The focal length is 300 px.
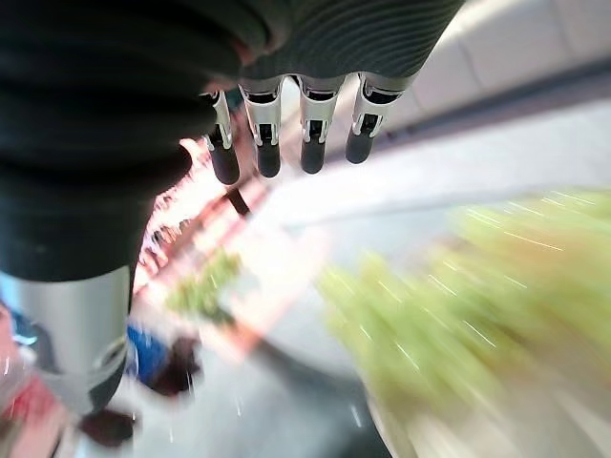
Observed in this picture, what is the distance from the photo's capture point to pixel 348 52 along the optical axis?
87mm

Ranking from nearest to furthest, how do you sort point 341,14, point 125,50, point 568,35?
point 125,50, point 341,14, point 568,35

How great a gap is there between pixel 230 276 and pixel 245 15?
0.584 m

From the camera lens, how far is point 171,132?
61 mm

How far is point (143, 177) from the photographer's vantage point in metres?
0.061

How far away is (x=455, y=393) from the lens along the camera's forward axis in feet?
0.546

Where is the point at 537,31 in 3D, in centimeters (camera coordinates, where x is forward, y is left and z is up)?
(87.5, -70.4, 62.2)

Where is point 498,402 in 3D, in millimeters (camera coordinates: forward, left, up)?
(151, -101, -77)

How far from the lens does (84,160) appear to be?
49 mm

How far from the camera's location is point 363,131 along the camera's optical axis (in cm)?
15.8

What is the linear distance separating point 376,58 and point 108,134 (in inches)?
3.10

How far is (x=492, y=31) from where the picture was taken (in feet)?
3.124

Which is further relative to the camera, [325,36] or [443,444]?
[443,444]

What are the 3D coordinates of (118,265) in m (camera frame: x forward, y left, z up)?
(0.069, 0.040, -0.005)

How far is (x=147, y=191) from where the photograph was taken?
0.209 ft

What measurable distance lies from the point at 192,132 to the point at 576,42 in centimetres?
123.5

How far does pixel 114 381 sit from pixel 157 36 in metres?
0.093

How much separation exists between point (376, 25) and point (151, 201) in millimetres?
71

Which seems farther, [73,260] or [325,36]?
[325,36]

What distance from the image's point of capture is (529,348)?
0.158 meters

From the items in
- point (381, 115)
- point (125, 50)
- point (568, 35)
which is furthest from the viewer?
point (568, 35)

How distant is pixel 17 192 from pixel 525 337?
21.1 cm

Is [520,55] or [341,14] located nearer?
[341,14]
